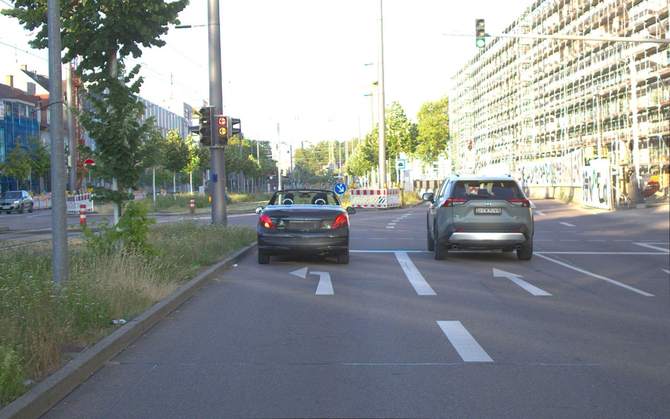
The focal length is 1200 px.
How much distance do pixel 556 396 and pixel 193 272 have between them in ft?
31.5

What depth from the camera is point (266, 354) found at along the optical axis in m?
10.7

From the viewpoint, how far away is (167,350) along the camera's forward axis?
10938 mm

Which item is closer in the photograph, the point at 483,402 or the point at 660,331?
the point at 483,402

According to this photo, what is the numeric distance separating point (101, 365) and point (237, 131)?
23.9 m

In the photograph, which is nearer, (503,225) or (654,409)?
(654,409)

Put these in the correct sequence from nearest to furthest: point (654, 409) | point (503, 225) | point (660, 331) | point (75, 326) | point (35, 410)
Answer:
1. point (35, 410)
2. point (654, 409)
3. point (75, 326)
4. point (660, 331)
5. point (503, 225)

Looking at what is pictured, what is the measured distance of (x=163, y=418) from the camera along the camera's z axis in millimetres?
7805

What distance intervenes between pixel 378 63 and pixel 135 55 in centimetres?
4434

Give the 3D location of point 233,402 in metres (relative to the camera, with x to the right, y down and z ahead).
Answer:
(-0.70, 1.37, 8.38)

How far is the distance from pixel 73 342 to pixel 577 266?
1381 centimetres

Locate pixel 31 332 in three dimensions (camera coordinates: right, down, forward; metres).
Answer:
(-2.57, 1.08, 10.19)

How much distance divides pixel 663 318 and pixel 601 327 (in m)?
1.20

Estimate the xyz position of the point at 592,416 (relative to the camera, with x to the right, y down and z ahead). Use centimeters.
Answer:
(173, 140, 796)

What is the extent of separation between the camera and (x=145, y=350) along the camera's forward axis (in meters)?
10.8

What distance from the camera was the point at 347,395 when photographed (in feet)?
28.3

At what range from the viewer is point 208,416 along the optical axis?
7838 millimetres

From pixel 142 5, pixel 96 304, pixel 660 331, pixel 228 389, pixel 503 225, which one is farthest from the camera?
pixel 503 225

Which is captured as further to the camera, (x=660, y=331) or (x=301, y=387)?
(x=660, y=331)

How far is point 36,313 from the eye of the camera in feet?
34.8

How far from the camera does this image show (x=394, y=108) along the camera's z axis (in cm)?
6162

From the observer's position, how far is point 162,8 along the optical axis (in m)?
17.0

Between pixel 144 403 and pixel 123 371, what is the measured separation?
1.31 m
